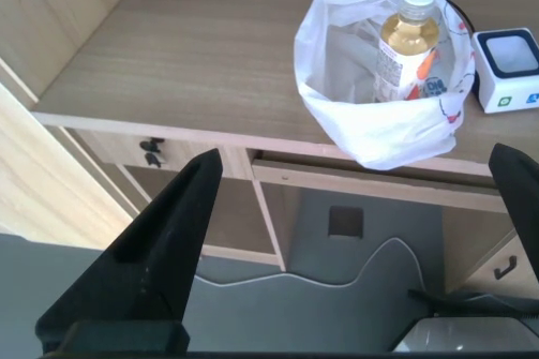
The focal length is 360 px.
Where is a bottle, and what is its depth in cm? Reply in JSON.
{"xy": [408, 54], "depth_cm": 40.7}
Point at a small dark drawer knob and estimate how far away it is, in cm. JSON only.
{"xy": [500, 273], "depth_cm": 79.0}
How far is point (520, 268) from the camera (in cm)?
78.5
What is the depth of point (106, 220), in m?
0.84
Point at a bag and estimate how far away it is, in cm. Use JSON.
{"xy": [391, 133], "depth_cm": 40.6}
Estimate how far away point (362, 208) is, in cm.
119.2
